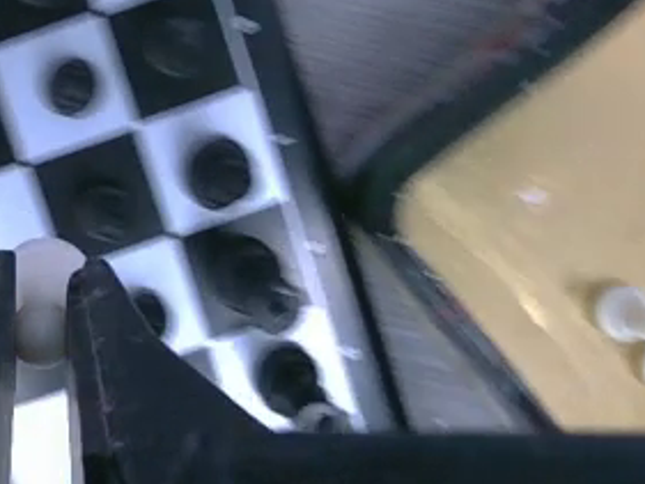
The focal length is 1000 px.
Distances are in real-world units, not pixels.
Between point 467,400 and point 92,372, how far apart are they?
0.235 m

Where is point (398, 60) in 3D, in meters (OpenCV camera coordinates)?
(0.020, -0.052, 0.295)

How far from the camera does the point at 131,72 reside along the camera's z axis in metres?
0.259

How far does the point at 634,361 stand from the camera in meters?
0.327

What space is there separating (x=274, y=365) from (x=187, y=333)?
25 mm

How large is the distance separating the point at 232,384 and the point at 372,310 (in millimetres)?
43

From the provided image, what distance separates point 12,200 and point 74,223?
1.8 cm

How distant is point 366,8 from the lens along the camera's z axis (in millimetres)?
290

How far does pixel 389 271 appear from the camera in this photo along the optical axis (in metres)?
0.300

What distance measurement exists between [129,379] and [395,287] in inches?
8.39

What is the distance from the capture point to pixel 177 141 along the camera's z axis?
0.265 m

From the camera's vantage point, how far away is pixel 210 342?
0.910 feet

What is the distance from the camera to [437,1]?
29.5cm

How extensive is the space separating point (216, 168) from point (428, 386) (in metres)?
0.096

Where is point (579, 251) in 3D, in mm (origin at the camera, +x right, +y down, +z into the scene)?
(71, 2, 317)

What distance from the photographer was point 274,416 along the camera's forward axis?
285mm

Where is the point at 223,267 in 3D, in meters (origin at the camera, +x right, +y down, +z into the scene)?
(-0.027, 0.007, 0.271)

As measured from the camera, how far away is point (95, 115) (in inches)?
10.15
